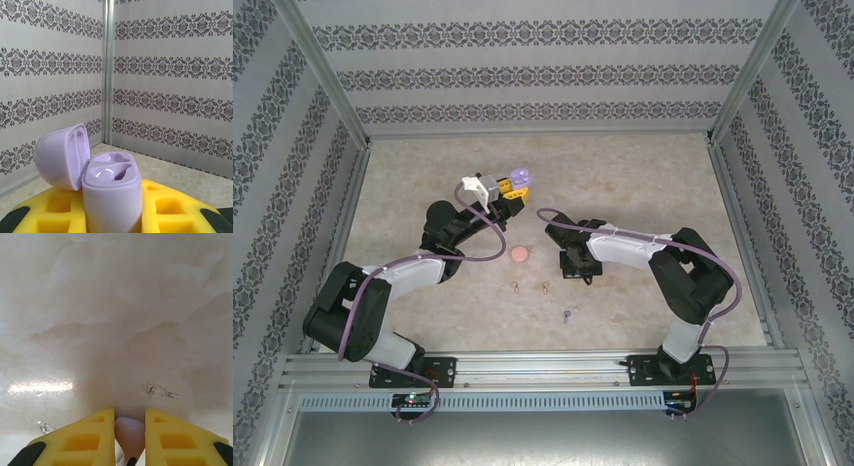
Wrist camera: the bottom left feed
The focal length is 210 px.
### Can you tell me the distance from the gripper's fingers to the pale earbud at (129,437)?
About 0.3 inches straight-line.

